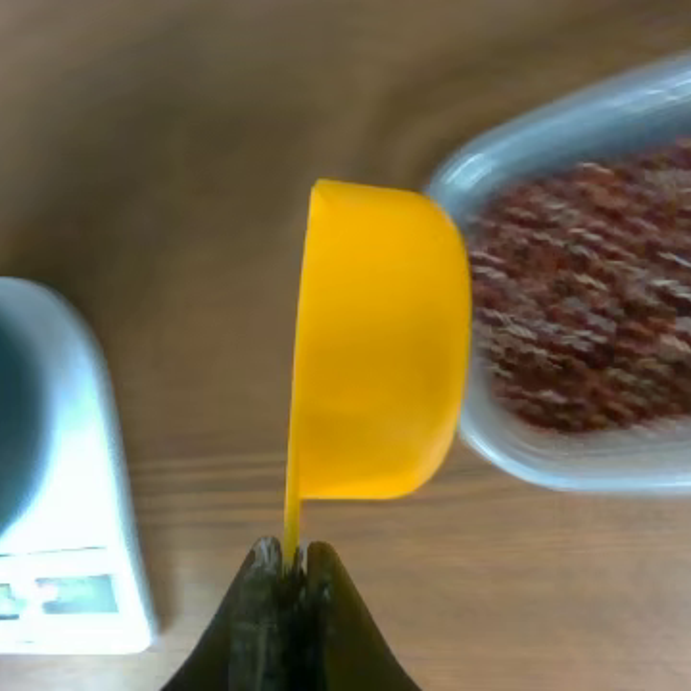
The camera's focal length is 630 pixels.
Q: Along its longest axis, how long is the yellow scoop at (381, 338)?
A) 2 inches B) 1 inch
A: A) 2 inches
